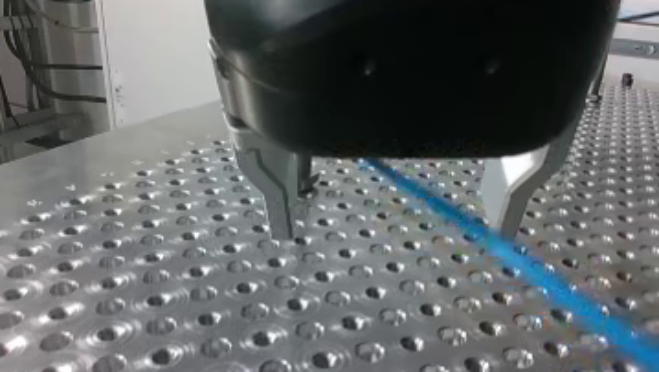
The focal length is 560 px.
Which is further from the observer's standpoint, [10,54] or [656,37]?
[10,54]

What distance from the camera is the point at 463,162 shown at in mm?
323

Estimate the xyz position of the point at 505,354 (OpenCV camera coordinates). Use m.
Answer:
(0.053, 0.051, 0.166)

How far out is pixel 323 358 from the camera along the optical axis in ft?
0.53

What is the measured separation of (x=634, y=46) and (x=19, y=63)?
5.855 feet

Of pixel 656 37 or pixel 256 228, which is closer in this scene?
pixel 256 228

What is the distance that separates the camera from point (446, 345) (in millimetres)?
169

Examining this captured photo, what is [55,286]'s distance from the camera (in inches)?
7.38

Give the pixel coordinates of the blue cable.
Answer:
[509, 259]

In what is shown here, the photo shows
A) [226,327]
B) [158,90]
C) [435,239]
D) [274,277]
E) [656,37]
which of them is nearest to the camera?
[226,327]

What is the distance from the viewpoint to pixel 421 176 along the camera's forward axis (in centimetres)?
29.8

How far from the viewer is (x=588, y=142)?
1.235 feet

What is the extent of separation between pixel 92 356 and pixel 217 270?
0.05 metres

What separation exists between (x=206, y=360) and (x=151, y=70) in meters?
1.47

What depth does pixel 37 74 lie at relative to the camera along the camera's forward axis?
188.4 cm

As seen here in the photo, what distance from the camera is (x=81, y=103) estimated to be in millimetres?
1949

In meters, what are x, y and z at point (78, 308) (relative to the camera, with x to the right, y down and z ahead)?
(-0.078, 0.038, 0.177)

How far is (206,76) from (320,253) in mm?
1303
